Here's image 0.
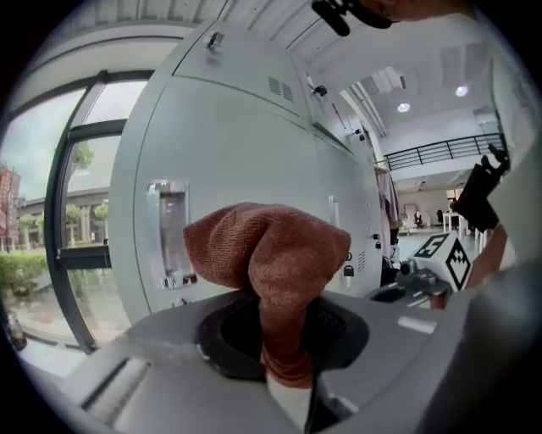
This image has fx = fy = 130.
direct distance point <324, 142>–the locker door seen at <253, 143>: 20.0 cm.
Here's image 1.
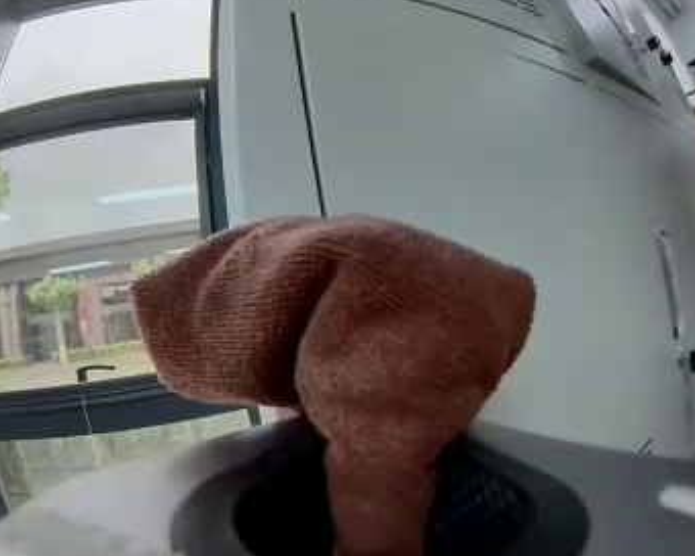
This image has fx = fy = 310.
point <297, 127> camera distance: 12.1 cm.
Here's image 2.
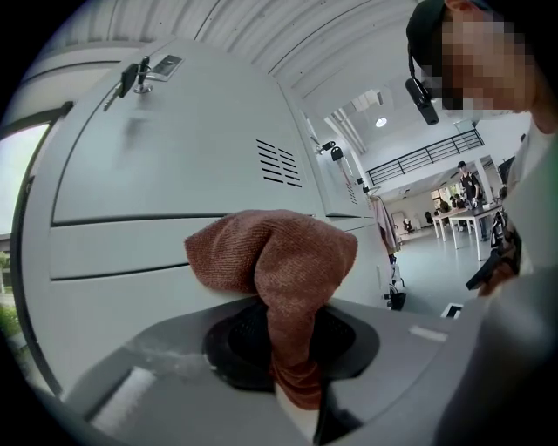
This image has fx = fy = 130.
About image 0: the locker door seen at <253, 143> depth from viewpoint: 15.6 cm.
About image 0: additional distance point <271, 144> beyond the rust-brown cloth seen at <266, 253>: 10.7 cm.
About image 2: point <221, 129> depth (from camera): 10.1 cm.
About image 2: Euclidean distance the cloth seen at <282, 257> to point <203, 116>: 14.1 cm.
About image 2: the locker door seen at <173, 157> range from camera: 7.0 cm.
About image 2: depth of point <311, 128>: 24.7 cm.
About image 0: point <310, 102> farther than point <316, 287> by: 19.0 cm.
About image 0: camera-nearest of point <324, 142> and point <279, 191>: Point <279, 191>.
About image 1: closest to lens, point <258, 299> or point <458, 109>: Point <258, 299>.
